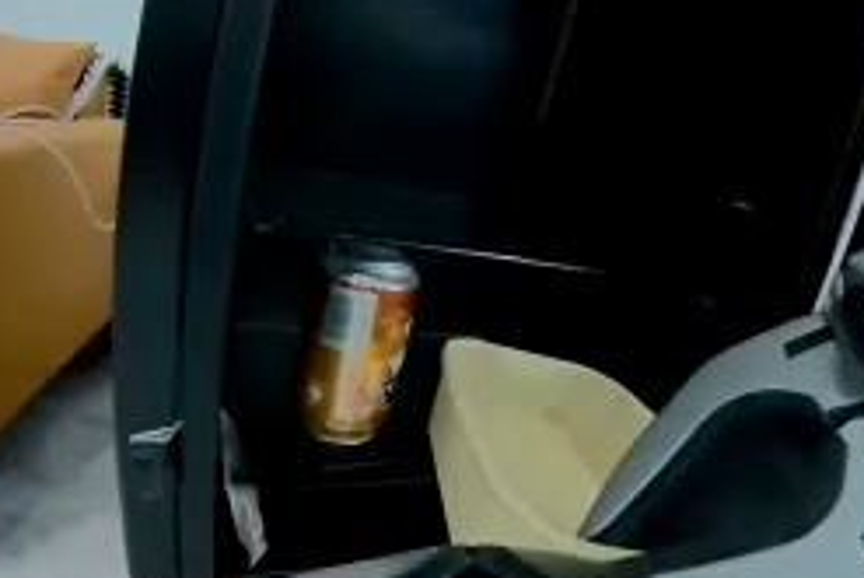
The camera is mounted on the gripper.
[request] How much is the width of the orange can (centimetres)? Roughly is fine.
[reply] 5
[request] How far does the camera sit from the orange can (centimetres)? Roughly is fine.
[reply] 29
